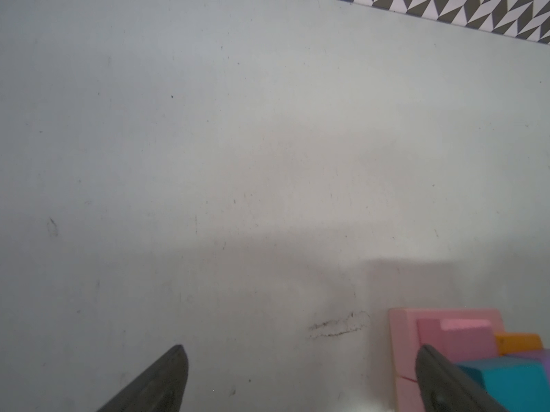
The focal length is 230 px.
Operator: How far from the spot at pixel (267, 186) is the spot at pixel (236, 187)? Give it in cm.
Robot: Straight line: 2.0 cm.
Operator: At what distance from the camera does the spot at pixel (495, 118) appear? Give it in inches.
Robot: The depth is 9.0 in.
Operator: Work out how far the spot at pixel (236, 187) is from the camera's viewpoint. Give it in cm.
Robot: It's 14.9 cm away.
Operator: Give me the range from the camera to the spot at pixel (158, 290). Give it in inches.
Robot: That's 4.7 in.
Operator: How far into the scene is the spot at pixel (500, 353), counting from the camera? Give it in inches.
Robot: Approximately 3.6 in.
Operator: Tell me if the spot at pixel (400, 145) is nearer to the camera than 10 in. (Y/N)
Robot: Y
